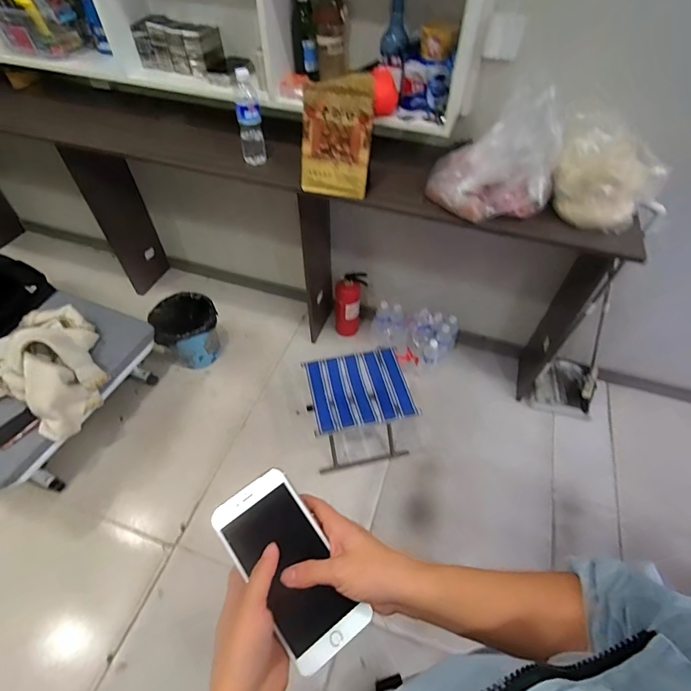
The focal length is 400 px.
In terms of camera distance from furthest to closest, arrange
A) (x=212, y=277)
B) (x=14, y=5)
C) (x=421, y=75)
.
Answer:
(x=212, y=277) → (x=14, y=5) → (x=421, y=75)

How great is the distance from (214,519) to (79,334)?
1.289 metres

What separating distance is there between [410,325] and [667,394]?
1083mm

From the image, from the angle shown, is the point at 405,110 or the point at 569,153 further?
the point at 405,110

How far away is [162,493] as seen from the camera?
1427mm

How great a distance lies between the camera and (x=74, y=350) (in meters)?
1.265

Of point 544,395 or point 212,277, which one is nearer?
point 544,395

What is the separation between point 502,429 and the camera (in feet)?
4.995

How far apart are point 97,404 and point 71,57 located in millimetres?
1103

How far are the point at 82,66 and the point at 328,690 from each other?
2.038 m

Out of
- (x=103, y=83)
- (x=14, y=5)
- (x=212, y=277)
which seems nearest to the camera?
(x=14, y=5)

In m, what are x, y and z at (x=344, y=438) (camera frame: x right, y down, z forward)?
(-0.001, 0.356, 1.507)

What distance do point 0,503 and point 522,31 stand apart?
208.1 cm

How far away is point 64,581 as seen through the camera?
4.198 feet

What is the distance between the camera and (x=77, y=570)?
129.5cm

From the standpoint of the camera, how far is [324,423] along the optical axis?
123.4cm

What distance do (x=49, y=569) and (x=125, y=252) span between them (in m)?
1.250

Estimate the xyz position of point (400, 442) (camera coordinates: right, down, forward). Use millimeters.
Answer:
(207, 365, 1484)

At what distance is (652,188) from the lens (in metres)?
0.901

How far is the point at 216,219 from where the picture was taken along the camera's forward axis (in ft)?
5.741

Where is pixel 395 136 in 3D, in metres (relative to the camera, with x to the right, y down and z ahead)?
(0.157, -0.652, 1.258)

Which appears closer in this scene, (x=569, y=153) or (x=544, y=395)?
(x=569, y=153)

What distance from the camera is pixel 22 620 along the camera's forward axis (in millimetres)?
1223
